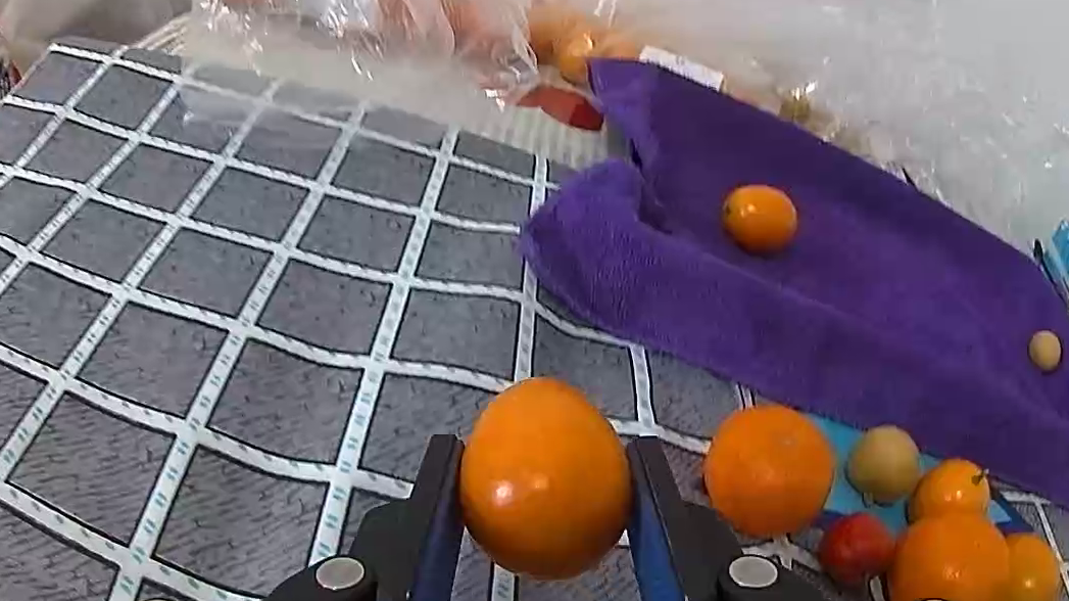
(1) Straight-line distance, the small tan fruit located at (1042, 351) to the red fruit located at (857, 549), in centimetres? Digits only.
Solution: 27.1
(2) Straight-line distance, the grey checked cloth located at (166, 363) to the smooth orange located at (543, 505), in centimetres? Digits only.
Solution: 11.7
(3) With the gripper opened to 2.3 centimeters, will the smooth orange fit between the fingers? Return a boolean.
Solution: False
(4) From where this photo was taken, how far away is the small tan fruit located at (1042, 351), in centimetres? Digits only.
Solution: 30.4
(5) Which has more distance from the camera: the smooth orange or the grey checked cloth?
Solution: grey checked cloth
